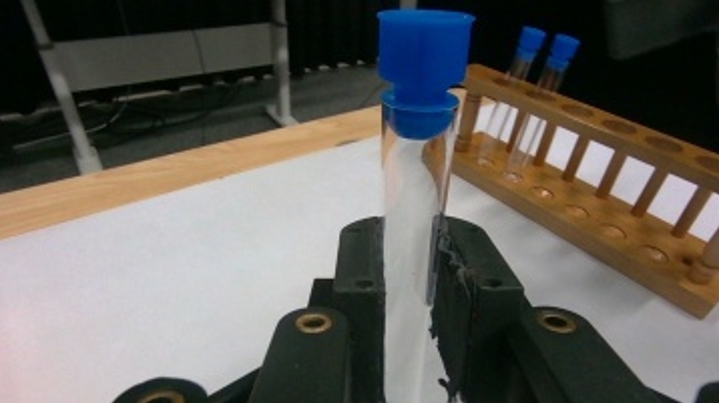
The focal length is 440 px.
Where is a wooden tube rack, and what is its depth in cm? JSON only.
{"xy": [687, 267], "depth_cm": 28.9}
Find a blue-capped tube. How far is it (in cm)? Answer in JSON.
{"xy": [424, 35], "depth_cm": 6.1}
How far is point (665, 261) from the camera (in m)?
0.294
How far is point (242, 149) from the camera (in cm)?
44.1
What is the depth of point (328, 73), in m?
2.386
